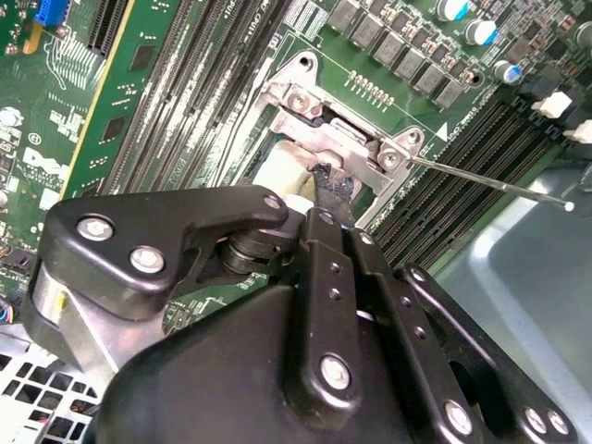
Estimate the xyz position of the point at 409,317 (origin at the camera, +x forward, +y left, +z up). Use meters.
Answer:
(0.088, -0.027, -0.023)

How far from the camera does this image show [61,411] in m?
0.231

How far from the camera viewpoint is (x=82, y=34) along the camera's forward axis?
13.6cm

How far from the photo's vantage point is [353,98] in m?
0.150

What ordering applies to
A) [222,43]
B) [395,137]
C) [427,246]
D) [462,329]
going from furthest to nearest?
[427,246], [395,137], [222,43], [462,329]

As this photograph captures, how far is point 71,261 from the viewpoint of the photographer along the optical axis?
0.214 feet

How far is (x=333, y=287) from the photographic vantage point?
0.085 metres

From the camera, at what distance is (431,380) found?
0.230ft

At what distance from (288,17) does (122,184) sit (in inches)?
3.91

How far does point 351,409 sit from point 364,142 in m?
0.116

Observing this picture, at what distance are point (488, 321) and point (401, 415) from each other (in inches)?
4.42

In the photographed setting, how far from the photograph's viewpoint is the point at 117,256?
2.61 inches

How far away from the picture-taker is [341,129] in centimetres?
14.9

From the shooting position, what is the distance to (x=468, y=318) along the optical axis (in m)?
0.109

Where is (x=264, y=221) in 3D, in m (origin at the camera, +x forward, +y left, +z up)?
(0.106, 0.009, 0.000)

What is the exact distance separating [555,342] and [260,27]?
160mm

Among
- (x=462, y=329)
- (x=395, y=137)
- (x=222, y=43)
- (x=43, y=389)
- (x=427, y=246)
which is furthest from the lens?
(x=43, y=389)

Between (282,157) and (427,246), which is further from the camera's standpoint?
(427,246)

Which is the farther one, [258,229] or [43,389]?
[43,389]

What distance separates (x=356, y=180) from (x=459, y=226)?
0.060m

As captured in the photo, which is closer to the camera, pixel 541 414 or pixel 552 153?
pixel 541 414

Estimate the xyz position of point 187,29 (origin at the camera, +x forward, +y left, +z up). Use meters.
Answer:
(0.133, 0.039, 0.070)

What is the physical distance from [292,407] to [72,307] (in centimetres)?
4.4
